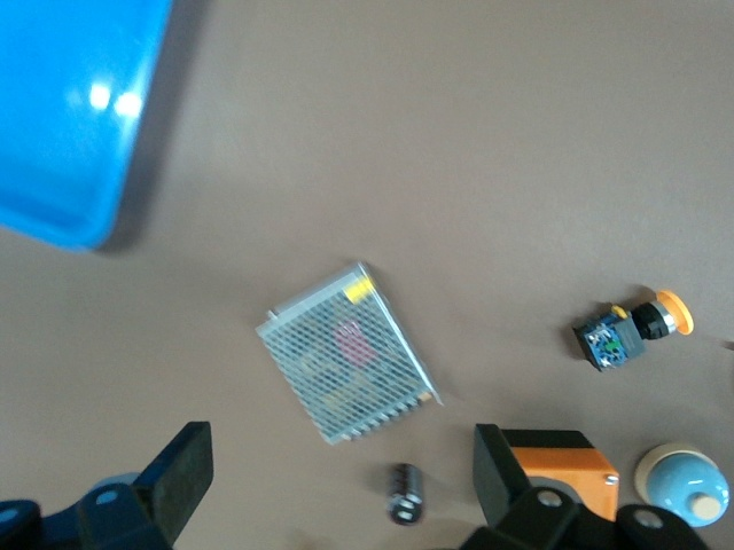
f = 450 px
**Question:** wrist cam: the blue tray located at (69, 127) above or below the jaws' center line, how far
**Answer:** 17.2 cm up

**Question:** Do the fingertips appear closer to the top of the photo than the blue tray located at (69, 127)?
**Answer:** No

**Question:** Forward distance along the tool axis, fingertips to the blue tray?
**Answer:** Approx. 22.3 cm

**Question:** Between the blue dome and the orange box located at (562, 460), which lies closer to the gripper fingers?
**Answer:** The orange box

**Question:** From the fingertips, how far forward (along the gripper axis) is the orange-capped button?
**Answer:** Approx. 18.3 cm

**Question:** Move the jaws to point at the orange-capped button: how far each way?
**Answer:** 21.6 cm right, then 0.7 cm up

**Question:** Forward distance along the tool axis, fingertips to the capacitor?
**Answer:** Approx. 18.0 cm

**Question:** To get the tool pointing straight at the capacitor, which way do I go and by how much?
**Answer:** 3.7 cm right, then 12.6 cm down

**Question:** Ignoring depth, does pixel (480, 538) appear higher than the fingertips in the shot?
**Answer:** No

